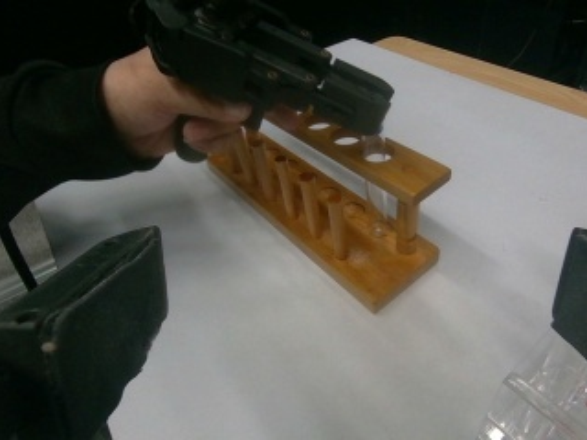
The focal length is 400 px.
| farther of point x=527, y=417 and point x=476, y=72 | Point x=476, y=72 |
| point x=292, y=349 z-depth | 25.8 centimetres |
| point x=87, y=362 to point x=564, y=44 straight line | 179.0 centimetres |
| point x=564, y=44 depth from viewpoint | 138.0 centimetres |
